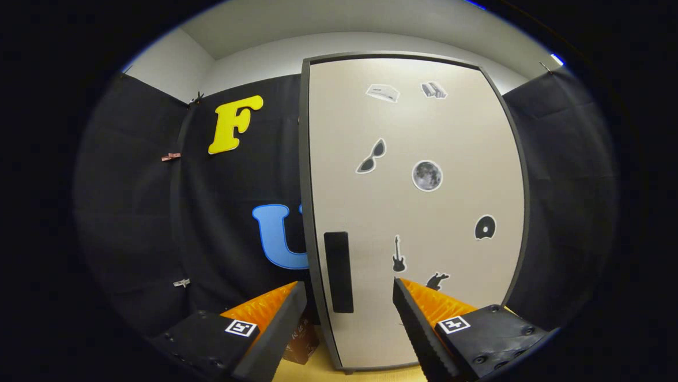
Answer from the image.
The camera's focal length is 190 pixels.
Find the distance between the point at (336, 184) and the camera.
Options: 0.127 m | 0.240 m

0.240 m

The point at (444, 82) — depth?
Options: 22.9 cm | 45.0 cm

22.9 cm

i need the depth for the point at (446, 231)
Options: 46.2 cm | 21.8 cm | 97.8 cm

21.8 cm

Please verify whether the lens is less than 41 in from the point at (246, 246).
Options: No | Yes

Yes

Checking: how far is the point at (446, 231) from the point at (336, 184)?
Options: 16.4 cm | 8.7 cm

16.4 cm

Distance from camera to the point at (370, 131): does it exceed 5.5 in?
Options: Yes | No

Yes

